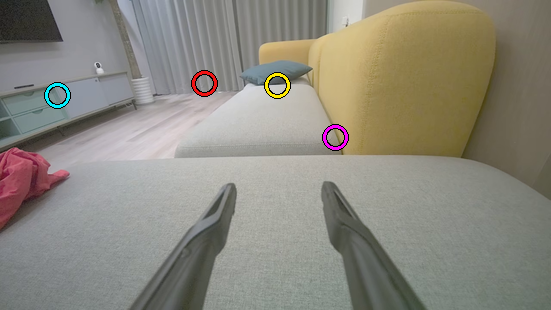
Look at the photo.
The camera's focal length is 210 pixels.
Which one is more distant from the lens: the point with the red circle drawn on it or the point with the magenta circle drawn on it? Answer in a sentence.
Of the point with the red circle drawn on it and the point with the magenta circle drawn on it, the one farther from the camera is the point with the red circle drawn on it.
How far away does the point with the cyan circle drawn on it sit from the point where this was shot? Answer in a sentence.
The distance between the lens and the point with the cyan circle drawn on it is 6.2 feet.
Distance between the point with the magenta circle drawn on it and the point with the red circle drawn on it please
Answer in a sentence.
The distance separating the point with the magenta circle drawn on it and the point with the red circle drawn on it is roughly 12.0 feet.
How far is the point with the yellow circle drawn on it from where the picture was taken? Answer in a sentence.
The distance from the camera to the point with the yellow circle drawn on it comes out to 5.0 feet.
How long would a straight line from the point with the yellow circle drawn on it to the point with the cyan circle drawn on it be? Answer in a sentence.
The direct distance between the point with the yellow circle drawn on it and the point with the cyan circle drawn on it works out to 6.8 feet.
